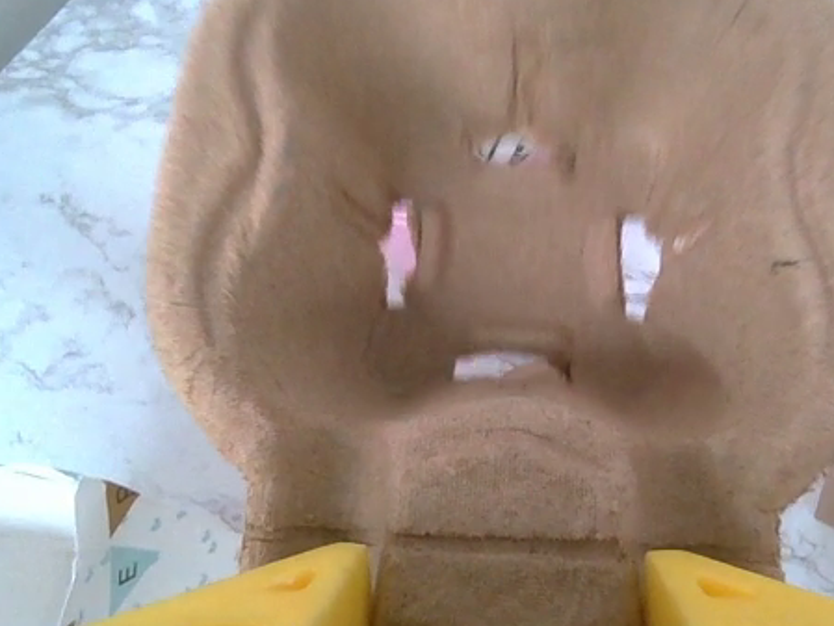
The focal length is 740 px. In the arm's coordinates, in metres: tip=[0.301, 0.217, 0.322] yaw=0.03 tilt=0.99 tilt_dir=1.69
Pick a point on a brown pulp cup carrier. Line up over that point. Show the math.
Brown pulp cup carrier: at (522, 184)
Going straight down, the gripper lands at: (506, 579)
Offset right in the image ≈ 0.001 m
Offset up in the image ≈ 0.074 m
Image right, in the arm's axes = (cos(yaw), sin(yaw)) = (cos(0.03), sin(0.03)) = (1.000, 0.030)
Image up, in the arm's axes = (-sin(yaw), cos(yaw)) = (-0.030, 1.000)
Move = offset right × image right + offset up × image up = 0.001 × (1.000, 0.030) + 0.074 × (-0.030, 1.000) = (-0.001, 0.074) m
Goal = tip + move = (0.301, 0.217) + (-0.001, 0.074) = (0.300, 0.291) m
Distance to move = √((-0.001)² + 0.074²) = 0.074 m
Already lined up (within 0.02 m)? 0.074 ≥ 0.02, so no
